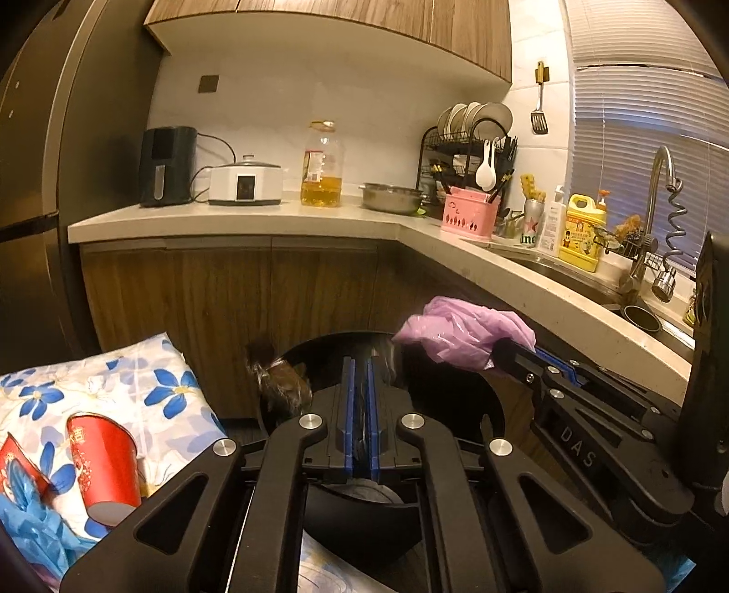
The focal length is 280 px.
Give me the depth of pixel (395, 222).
77.2 cm

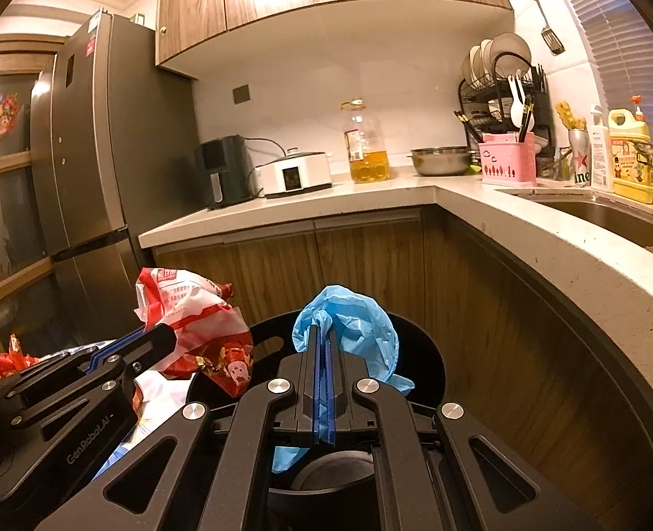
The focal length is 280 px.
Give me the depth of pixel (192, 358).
14.9 cm

